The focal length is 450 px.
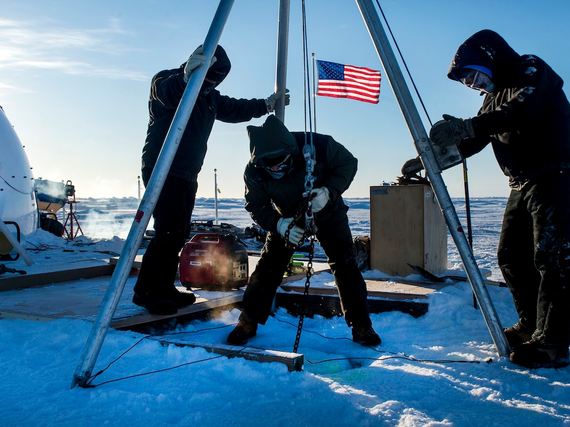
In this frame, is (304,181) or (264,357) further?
(304,181)

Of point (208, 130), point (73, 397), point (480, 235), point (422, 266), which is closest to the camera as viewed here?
point (73, 397)

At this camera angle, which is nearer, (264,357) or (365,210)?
(264,357)

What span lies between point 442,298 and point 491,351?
3.79 ft

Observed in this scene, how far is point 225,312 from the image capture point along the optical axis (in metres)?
3.96

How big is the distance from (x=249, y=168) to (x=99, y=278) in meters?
3.63

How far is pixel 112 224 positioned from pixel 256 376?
32.2 m

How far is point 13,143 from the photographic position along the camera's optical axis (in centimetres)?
1340

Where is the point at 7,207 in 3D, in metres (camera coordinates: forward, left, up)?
(12.53, 7.72, 0.18)

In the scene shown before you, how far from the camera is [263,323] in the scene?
3.25m

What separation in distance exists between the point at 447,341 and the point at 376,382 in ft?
3.50

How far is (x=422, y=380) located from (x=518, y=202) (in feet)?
4.15

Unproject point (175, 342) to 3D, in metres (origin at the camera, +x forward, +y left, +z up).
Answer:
(2.69, 0.65, -0.77)

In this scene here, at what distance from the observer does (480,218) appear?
89.1 feet

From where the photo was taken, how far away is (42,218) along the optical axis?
1739cm

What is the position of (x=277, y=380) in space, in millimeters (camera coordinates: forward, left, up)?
(2197, 34, -810)

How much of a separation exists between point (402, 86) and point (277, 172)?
943 millimetres

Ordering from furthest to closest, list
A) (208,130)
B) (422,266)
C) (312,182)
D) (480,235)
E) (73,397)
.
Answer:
(480,235) > (422,266) > (208,130) > (312,182) > (73,397)

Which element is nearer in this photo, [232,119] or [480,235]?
[232,119]

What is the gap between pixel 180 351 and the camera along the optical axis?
259cm

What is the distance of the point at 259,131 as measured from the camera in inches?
115

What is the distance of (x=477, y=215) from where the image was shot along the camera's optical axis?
30170 millimetres

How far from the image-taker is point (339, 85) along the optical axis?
773 cm
